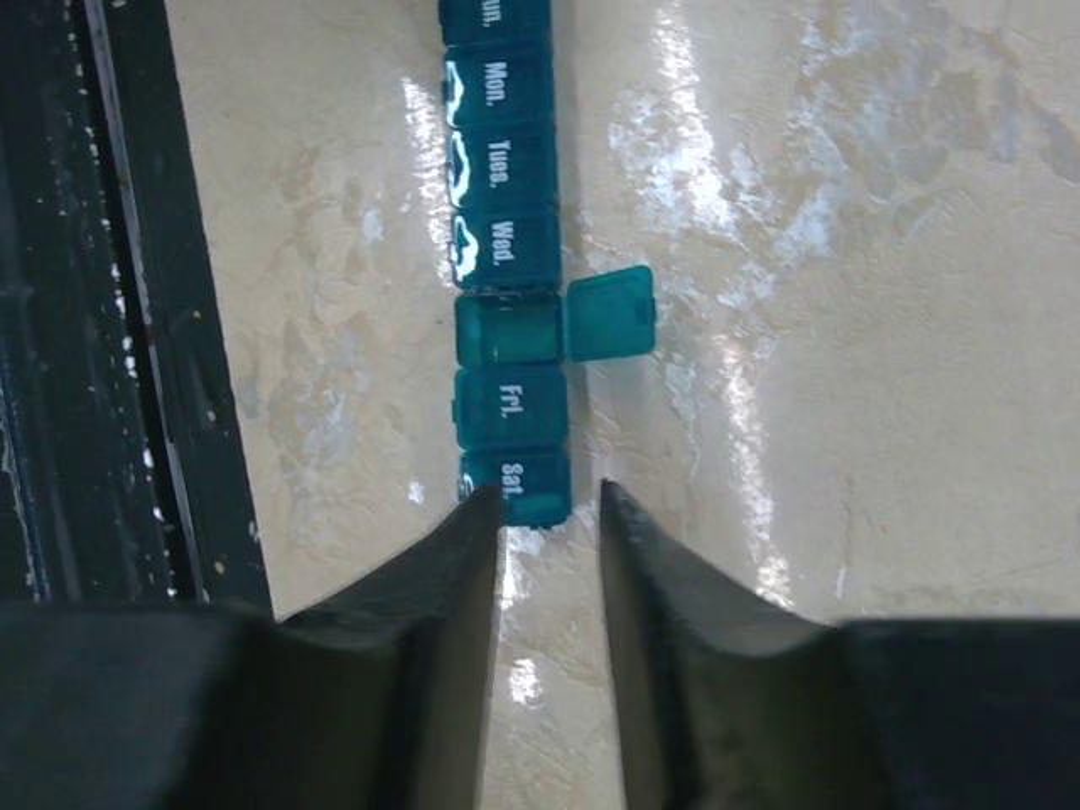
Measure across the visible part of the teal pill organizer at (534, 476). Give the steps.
Physical size ~ 2.7 cm
Edges: (513, 452), (517, 526)
Size in the image = sqrt((517 - 513)**2 + (526 - 452)**2) = 74 px
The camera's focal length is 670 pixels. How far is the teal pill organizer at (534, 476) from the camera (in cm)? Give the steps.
Distance = focal length * physical size / size in the image = 670 * 2.7 / 74 = 24.4 cm
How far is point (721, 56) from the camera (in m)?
0.247
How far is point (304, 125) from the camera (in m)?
0.271
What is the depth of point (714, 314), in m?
0.249
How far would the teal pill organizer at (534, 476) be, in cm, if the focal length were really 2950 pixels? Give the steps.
Distance = focal length * physical size / size in the image = 2950 * 2.7 / 74 = 107.6 cm
